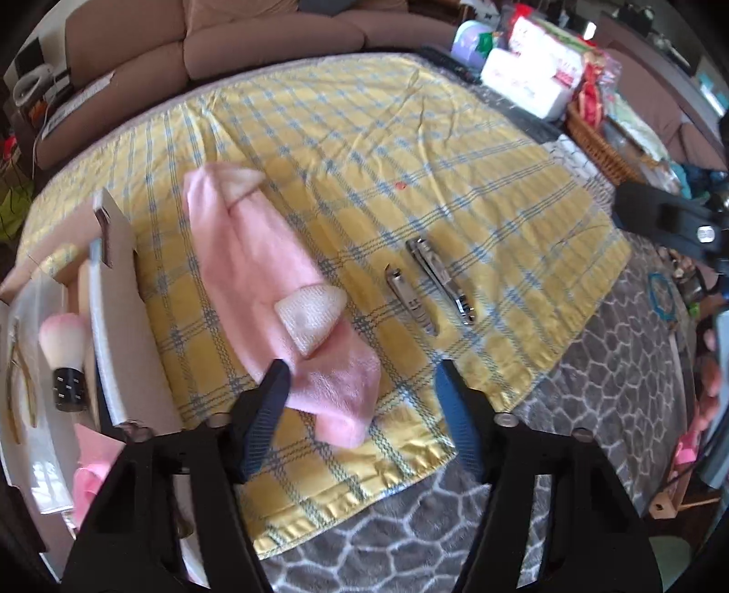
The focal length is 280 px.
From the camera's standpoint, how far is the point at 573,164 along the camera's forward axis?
31.9 cm

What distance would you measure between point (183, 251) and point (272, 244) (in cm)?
7.8

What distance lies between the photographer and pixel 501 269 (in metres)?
0.204

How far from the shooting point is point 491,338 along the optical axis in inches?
6.92

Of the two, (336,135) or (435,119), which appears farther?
(435,119)

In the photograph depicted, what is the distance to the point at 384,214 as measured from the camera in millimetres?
214

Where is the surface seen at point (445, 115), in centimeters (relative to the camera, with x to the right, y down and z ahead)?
(11.0, -23.6, 30.7)

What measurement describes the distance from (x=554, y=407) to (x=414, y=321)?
0.126 m

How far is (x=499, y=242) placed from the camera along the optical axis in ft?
0.708

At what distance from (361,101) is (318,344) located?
315 millimetres

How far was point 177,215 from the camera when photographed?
0.624 feet

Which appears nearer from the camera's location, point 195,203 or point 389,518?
point 389,518

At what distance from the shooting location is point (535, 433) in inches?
2.56

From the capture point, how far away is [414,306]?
0.584 ft

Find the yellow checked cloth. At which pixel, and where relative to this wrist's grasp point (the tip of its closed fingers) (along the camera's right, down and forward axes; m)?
(410, 151), offset (0.048, -0.179, 0.126)

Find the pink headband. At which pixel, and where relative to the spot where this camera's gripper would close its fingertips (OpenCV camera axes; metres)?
(255, 273), offset (-0.065, -0.047, 0.031)

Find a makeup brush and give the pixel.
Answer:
[63, 360]

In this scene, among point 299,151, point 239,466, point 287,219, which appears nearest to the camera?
point 239,466

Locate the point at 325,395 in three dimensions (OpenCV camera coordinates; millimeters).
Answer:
(-17, 44, 118)

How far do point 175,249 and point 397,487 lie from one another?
0.219 metres
